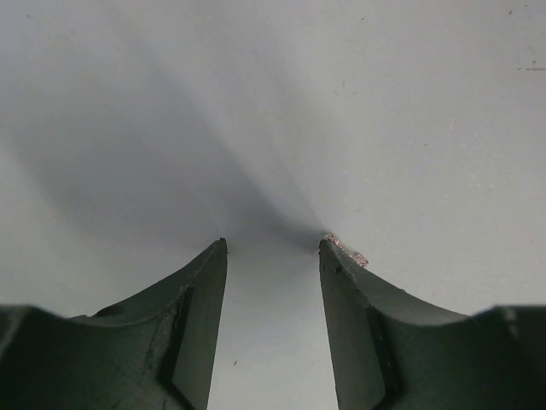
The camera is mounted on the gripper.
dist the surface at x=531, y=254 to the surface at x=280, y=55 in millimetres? Roughly 148 mm
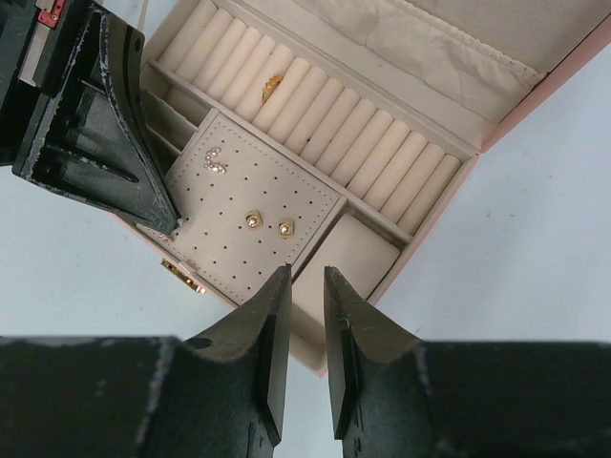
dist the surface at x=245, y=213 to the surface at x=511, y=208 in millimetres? Roughly 210 mm
